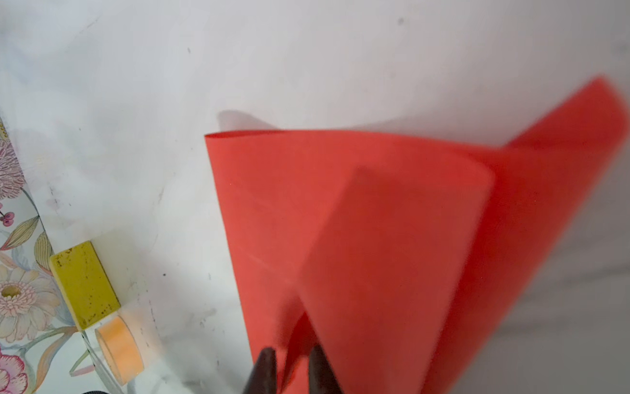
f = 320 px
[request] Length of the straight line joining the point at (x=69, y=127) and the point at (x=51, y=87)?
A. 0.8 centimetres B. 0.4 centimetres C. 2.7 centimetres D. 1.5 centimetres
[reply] C
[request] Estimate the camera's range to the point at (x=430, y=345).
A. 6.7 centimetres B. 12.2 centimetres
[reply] A
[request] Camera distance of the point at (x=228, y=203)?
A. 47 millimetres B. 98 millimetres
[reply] B
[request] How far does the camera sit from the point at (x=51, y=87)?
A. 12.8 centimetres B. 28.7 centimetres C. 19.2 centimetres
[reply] C
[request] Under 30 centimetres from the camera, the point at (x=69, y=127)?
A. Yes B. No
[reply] A
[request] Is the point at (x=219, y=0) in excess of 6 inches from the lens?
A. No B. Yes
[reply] A
